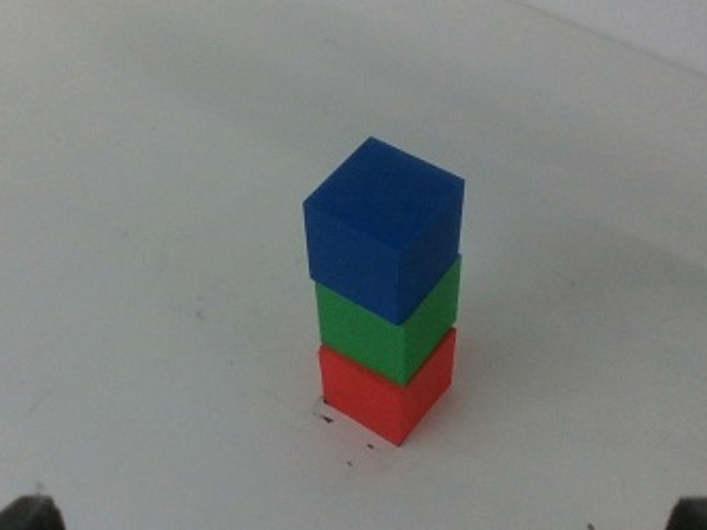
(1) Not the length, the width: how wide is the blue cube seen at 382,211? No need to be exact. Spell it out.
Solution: Seventy millimetres.
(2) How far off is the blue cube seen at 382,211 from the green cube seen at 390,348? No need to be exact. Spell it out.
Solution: Seventy-one millimetres.
